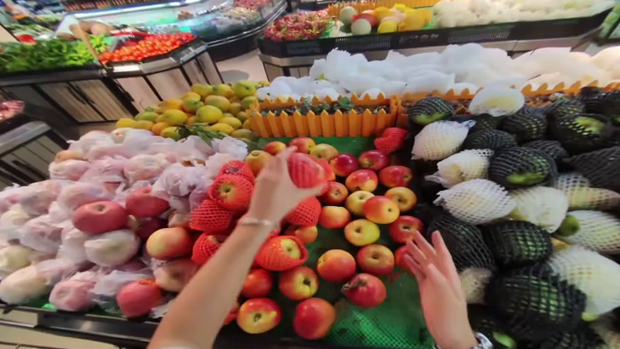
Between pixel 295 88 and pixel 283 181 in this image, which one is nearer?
pixel 283 181

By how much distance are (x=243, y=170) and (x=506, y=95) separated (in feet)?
1.990

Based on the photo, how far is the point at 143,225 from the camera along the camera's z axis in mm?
582

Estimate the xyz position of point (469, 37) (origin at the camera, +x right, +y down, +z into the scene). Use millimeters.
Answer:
(1250, -1413, 2153)

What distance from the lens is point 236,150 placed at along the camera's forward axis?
67.1 centimetres

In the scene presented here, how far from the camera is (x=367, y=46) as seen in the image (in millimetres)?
2350

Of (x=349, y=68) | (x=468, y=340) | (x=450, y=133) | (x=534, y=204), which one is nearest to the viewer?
(x=468, y=340)

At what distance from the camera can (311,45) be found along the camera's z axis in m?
2.331

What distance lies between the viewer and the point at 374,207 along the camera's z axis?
19.60 inches

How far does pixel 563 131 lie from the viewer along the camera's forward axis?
1.647ft

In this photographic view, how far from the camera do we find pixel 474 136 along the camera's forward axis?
52.4cm

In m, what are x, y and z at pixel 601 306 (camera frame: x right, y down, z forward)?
(0.378, 0.228, 0.325)

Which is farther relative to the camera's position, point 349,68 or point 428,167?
point 349,68

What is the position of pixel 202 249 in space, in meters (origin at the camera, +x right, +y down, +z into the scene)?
(-0.194, 0.181, 0.479)

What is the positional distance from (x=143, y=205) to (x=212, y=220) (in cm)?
17.9

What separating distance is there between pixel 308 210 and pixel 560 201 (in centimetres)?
41.5

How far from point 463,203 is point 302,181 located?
287 mm

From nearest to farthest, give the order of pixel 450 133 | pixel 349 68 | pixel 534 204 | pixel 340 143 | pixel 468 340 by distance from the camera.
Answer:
1. pixel 468 340
2. pixel 534 204
3. pixel 450 133
4. pixel 340 143
5. pixel 349 68

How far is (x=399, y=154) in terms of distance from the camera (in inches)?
28.02

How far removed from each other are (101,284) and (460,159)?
732 mm

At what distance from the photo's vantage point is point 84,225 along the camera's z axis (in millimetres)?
529

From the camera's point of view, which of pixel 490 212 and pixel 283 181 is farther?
pixel 490 212

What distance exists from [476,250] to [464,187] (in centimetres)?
13.9
